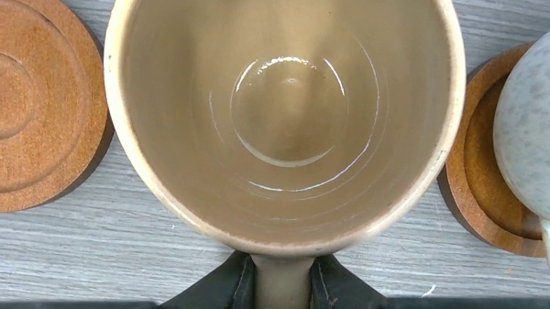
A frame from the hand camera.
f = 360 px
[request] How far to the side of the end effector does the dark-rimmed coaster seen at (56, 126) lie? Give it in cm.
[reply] left: 10.7 centimetres
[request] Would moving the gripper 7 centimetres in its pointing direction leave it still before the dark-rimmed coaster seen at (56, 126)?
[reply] no
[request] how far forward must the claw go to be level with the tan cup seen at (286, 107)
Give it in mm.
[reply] 46 millimetres
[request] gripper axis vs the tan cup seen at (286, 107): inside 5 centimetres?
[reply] yes
